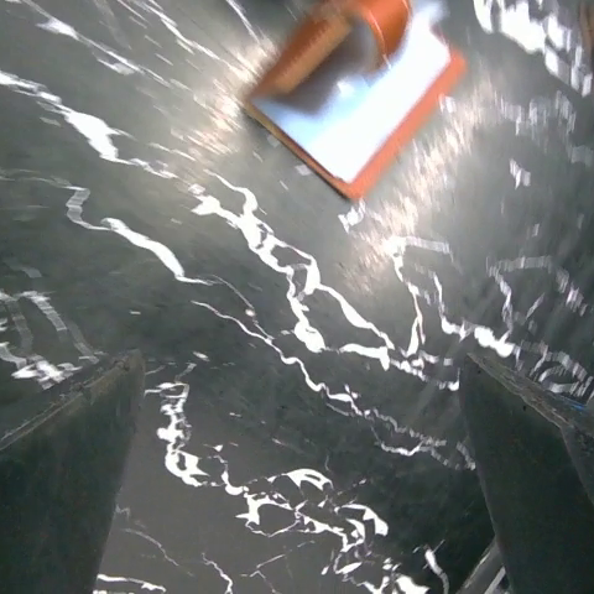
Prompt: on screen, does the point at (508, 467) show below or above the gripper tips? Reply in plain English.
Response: The point at (508, 467) appears below the gripper tips in the image.

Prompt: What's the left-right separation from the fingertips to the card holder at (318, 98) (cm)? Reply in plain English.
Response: Estimate: 0.9 cm to the right.

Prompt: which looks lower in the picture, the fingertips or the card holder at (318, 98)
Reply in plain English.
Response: In the picture, the fingertips appear lower than the card holder at (318, 98).

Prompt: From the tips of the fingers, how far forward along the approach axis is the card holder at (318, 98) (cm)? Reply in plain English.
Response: That'd be 19.5 cm.

